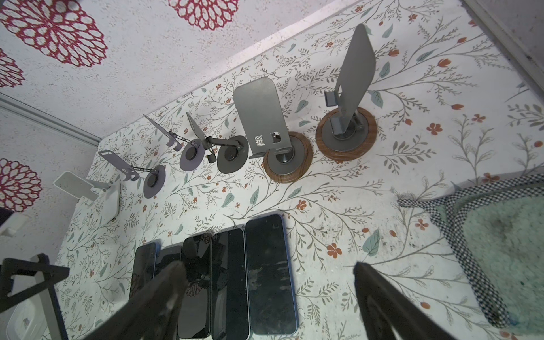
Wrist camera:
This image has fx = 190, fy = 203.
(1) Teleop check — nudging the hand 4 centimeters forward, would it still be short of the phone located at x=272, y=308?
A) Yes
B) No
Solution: A
